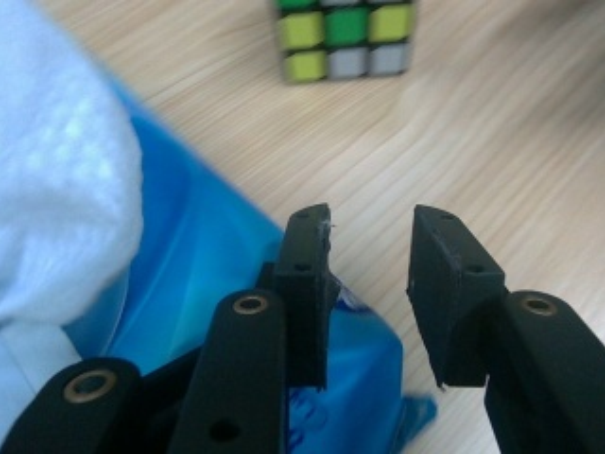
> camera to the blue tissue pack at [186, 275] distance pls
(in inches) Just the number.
5.6
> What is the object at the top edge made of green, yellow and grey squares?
A puzzle cube
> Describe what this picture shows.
A black two-fingered gripper is over a light wood-grain surface, with a shiny blue plastic package and soft white material on the left and part of a colourful puzzle cube at the top.
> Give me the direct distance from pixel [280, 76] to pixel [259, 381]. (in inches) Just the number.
6.6
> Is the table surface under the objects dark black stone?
No, the surface is light-coloured with a wood grain.
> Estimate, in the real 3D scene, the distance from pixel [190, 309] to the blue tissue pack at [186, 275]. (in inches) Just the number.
0.7
